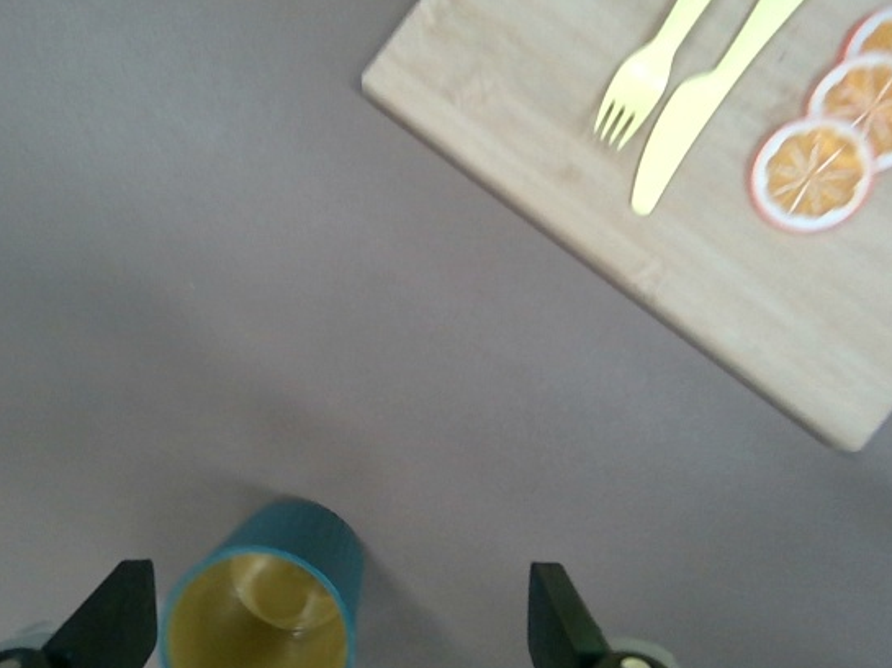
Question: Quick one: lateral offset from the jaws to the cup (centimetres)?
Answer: 5.8 centimetres left.

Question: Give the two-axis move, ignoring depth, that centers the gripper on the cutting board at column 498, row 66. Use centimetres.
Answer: 7.2 centimetres right / 20.2 centimetres up.

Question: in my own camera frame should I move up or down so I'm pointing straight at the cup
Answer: Down.

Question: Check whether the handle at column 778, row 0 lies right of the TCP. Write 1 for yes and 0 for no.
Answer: 1

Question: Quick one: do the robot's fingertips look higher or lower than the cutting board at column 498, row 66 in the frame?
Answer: Lower.

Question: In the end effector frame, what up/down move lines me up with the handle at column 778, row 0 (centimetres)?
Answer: 23.2 centimetres up.

